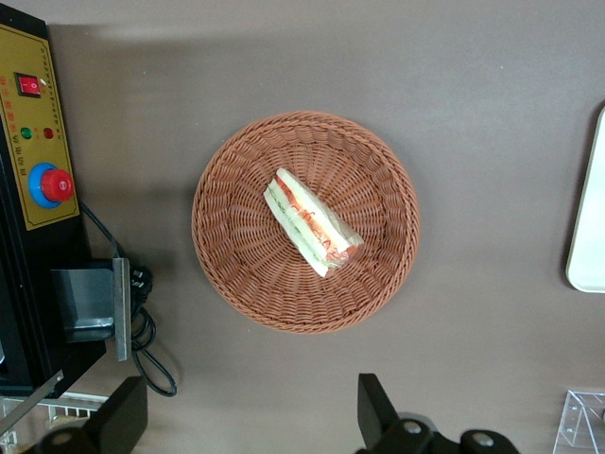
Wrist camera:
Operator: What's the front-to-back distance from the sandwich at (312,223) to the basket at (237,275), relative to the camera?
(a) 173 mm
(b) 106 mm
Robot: b
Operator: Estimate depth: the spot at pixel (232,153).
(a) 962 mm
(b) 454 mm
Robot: b
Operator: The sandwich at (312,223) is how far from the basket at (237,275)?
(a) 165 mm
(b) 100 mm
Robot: a
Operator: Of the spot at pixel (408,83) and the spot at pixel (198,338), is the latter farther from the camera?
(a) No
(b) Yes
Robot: b
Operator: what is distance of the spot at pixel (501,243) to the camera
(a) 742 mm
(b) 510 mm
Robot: b
